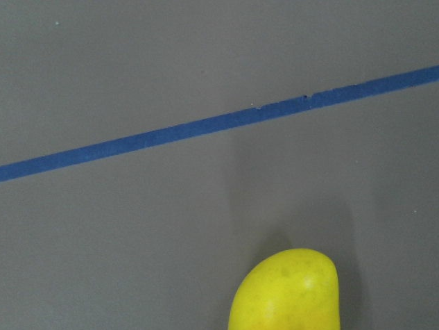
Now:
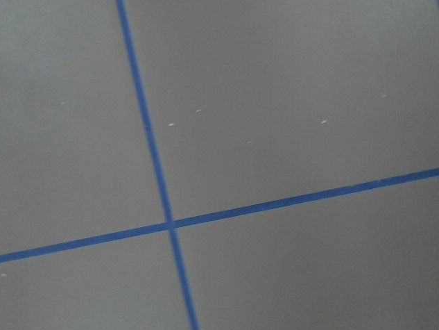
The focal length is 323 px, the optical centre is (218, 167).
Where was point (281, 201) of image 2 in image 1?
[120, 140]
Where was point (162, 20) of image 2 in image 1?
out of view
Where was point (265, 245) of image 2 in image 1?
[95, 227]
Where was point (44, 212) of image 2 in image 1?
out of view
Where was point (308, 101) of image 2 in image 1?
out of view
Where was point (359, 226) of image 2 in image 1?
[272, 185]
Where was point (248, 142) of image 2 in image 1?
[50, 23]
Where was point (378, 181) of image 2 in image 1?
[307, 96]
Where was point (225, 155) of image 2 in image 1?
[5, 52]
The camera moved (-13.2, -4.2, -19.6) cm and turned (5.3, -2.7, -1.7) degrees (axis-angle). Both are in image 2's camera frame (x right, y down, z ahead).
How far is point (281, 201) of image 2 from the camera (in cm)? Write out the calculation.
In image 1: (120, 140)
Lens distortion: small
Corrected for the turn = (120, 140) rotated by (-5.3, 2.7, 1.7) degrees = (137, 167)
Disparity in x = 137 − 281 = -144 px
Pixels from centre = 137 − 218 = -81 px
Depth = (focal length × move right − pixels from centre × move ahead) / disparity = (323 × (-13.2) − (-81) × (-19.6)) / (-144) = (-4263.6 − 1587.6) / (-144) = -5851.2 / (-144) = 40.6 cm
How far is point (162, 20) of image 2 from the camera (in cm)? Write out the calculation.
In image 1: out of view, so can't triangulate
Estimated depth ≈ 42.1 cm
